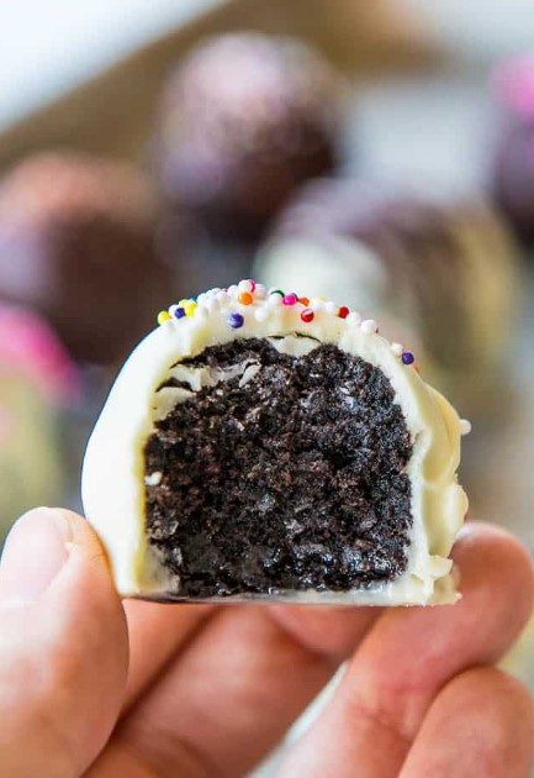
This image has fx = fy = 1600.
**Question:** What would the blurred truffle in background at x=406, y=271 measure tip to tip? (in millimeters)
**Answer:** 43 millimeters.

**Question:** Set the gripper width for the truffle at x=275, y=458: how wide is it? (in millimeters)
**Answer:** 37 millimeters.

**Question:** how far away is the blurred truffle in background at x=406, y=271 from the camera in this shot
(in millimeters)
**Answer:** 265 millimeters.

